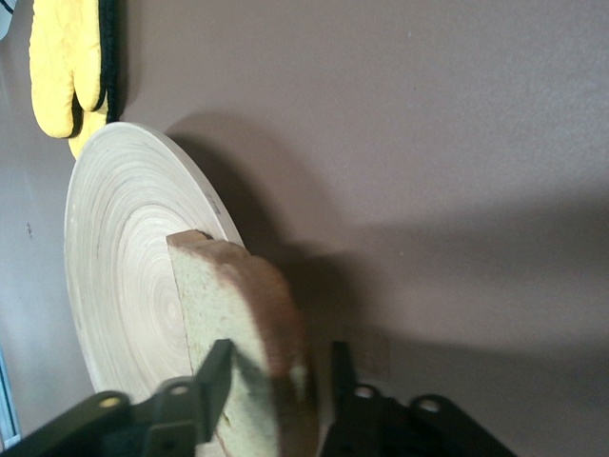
Q1. Can you tell if the bread at column 239, row 304 is more than 34 centimeters away from the camera?
A1. No.

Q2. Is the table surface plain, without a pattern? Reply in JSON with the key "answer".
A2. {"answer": "yes"}

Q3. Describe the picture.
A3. A black gripper is around a slice of bread beside a round, pale plate, with a yellow oven mitt nearby on a grey-brown surface.

Q4. whats closer to the camera the plate at column 124, row 248 or the surface at column 461, row 357
Reply in plain English.
A4. Of the plate at column 124, row 248 and the surface at column 461, row 357, the shallower in depth is the surface at column 461, row 357.

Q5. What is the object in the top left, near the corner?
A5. It is a yellow oven mitt with dark trim.

